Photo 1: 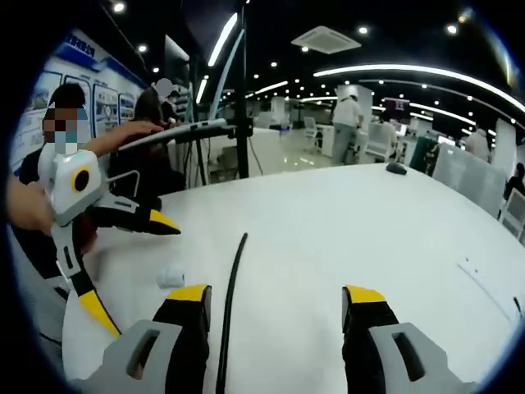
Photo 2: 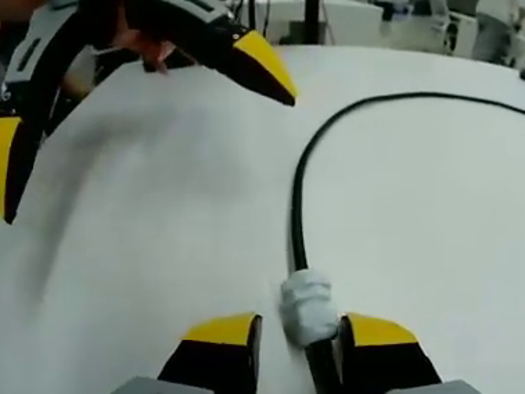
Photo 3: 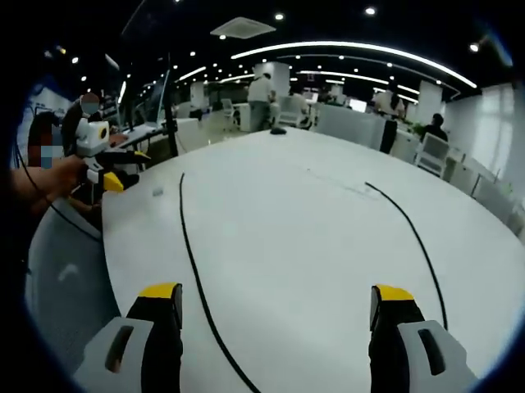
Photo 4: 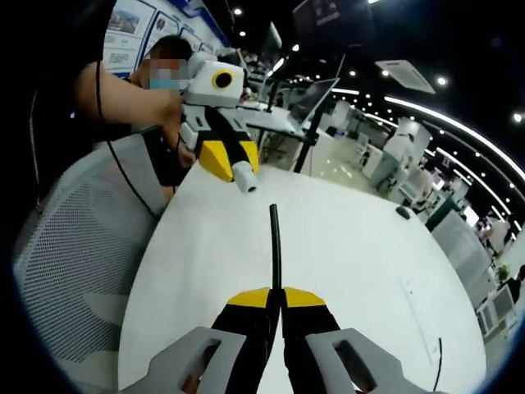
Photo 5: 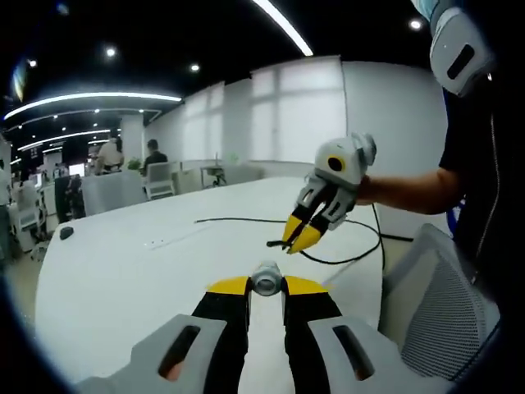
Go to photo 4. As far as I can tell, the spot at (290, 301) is 0.08 m from the camera.
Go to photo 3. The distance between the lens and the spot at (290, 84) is 4.91 m.
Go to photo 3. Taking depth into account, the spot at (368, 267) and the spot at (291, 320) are 0.15 m apart.
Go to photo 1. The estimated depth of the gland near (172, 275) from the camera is 0.17 m.
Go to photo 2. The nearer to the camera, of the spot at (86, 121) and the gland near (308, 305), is the gland near (308, 305).
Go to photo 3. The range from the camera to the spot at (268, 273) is 0.24 m.
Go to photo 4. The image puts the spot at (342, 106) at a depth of 4.75 m.
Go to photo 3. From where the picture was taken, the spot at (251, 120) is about 3.76 m away.
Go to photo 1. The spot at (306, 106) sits 4.99 m from the camera.
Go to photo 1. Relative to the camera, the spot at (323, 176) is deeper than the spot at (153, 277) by 0.32 m.
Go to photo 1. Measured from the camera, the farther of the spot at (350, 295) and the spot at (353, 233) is the spot at (353, 233).
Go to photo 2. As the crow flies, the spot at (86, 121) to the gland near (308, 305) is 0.33 m.
